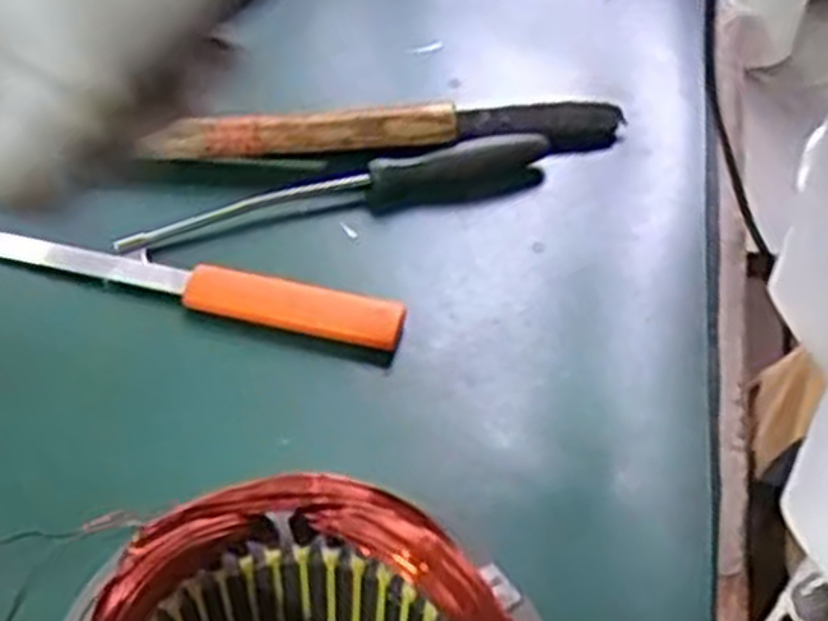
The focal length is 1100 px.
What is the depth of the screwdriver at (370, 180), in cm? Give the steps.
Edges: (112, 243), (548, 155)
True span parallel to the image plane ≈ 25.3 cm
Span in pixels = sqrt((548 - 112)^2 + (243 - 155)^2) = 445 px
Distance from the camera = focal length * true span / span in pixels = 1100 * 25.3 / 445 = 62.5 cm
